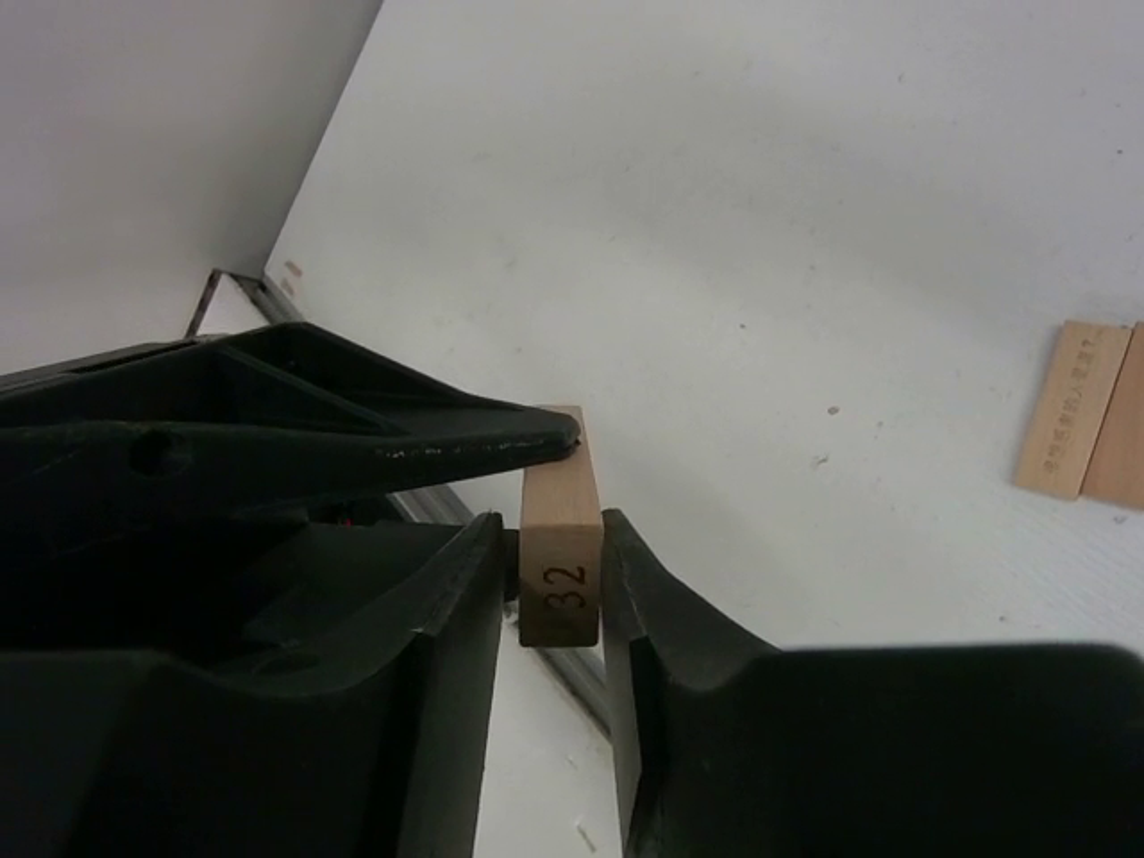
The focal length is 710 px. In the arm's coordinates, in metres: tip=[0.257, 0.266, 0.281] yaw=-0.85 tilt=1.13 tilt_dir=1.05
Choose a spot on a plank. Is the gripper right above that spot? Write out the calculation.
Plank: pixel (1085, 361)
Spot straight below the gripper: (856, 533)
Gap right in the picture ≈ 0.102 m
Gap up in the picture ≈ 0.070 m
Picture right, in the arm's axes = (cos(yaw), sin(yaw)) = (cos(-0.85), sin(-0.85)) = (0.660, -0.751)
Picture up, in the arm's axes = (-sin(yaw), cos(yaw)) = (0.751, 0.660)
Move = gap right × picture right + gap up × picture up = 0.102 × (0.660, -0.751) + 0.070 × (0.751, 0.660) = (0.120, -0.030) m
New position = tip + move = (0.257, 0.266) + (0.120, -0.030) = (0.377, 0.236) m
Length of the move = √(0.120² + (-0.030)²) = 0.124 m
Lined up (within 0.02 m)? 0.124 ≥ 0.02, so no
